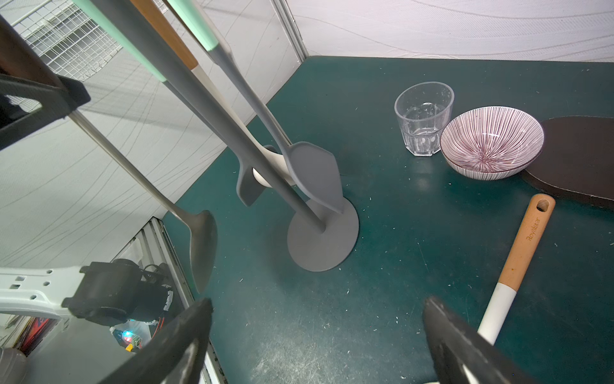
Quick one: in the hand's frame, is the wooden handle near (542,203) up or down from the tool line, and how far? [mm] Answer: Move the gripper 50 millimetres down.
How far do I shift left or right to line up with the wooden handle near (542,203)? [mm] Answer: Roughly 285 millimetres right.
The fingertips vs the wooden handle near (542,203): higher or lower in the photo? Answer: The fingertips are lower in the photo.
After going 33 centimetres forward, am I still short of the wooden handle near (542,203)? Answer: no
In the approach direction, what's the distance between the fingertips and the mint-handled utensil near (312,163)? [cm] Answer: Roughly 22 centimetres ahead of the tips.
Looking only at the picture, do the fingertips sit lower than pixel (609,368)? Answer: No.
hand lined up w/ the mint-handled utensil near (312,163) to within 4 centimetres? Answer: yes
